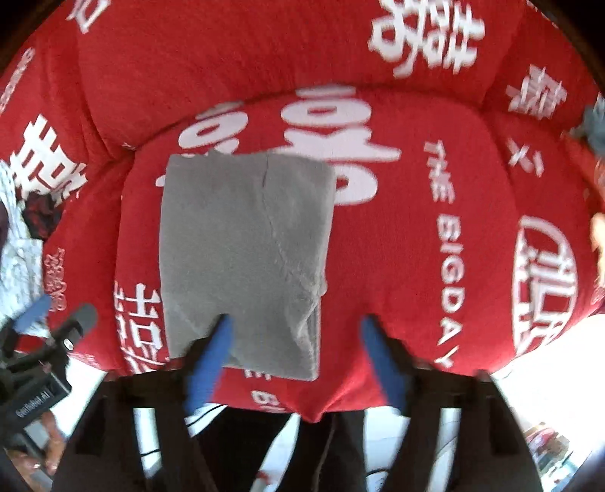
- depth reading for the spot at (136, 126): 316 millimeters.
- Distance (the spot at (108, 156), the spot at (439, 329)): 720 millimeters.
- the spot at (422, 190) z distance from camera: 278 millimeters.
- closest between the spot at (439, 329) and the spot at (108, 156): The spot at (439, 329).
- the spot at (440, 91) z-depth: 280 millimeters.
- the spot at (401, 214)–the spot at (136, 126) distance: 487 millimeters.
